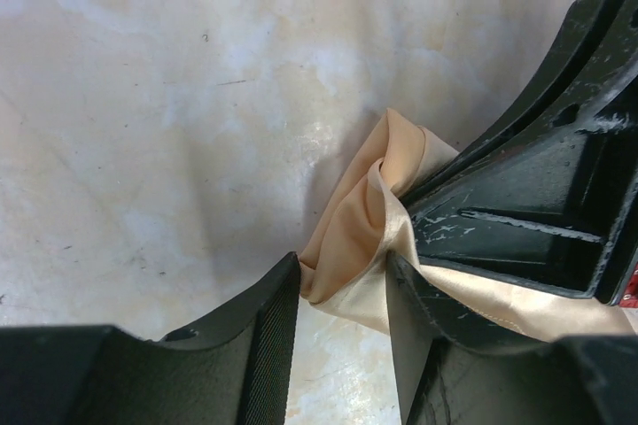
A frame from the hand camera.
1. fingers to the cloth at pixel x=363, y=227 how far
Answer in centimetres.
About 1.8 cm straight-line.
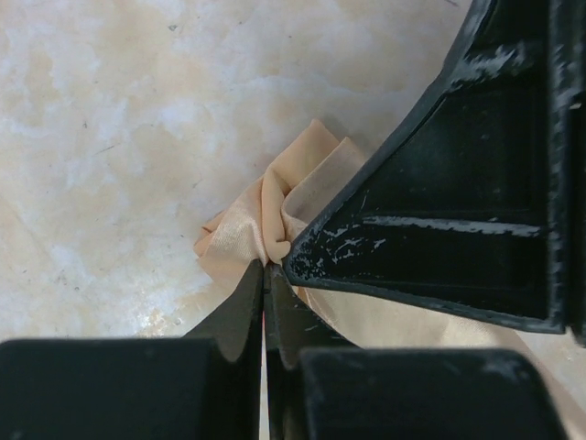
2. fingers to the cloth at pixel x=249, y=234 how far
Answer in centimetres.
About 1.6 cm straight-line.
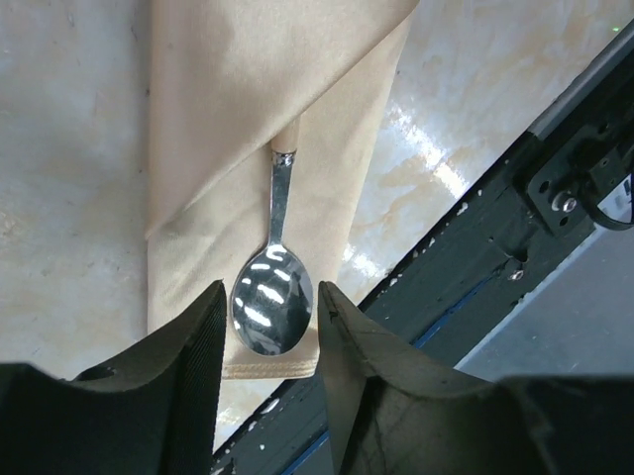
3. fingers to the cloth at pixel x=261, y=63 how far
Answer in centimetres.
About 7.5 cm straight-line.
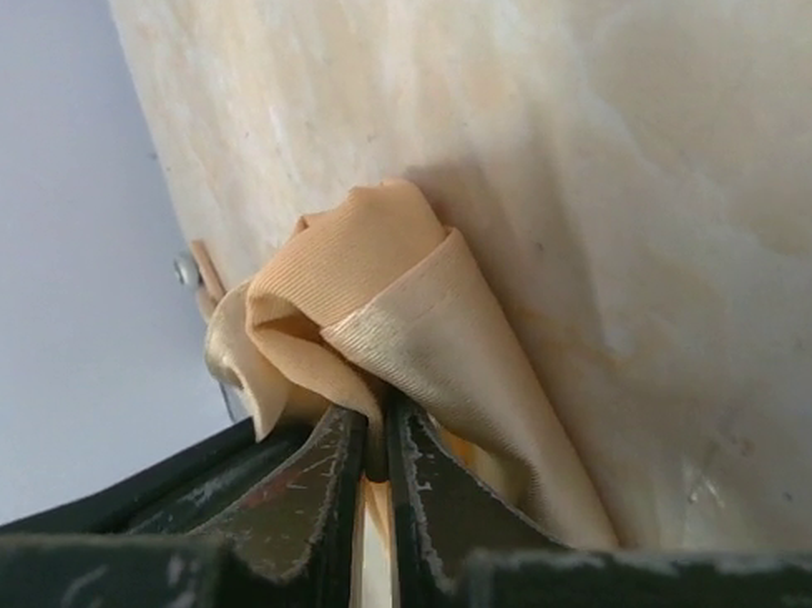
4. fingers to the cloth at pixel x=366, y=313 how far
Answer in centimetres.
About 3.2 cm straight-line.
